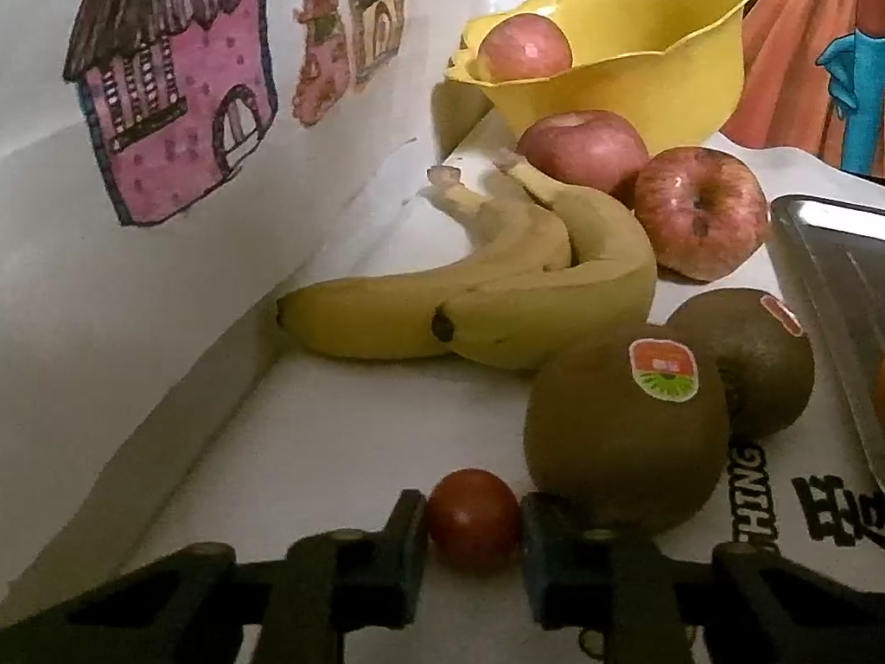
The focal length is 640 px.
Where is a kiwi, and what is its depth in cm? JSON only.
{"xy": [627, 437], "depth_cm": 14.6}
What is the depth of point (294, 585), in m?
0.089
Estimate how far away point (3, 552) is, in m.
0.088
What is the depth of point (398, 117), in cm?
31.5
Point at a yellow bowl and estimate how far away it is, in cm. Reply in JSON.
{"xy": [675, 73], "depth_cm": 31.2}
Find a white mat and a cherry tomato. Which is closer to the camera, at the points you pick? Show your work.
White mat: pixel (329, 445), depth ≈ 18.9 cm
Cherry tomato: pixel (474, 519), depth ≈ 14.9 cm
Compare the depths: 14.9 < 18.9
Closer: cherry tomato
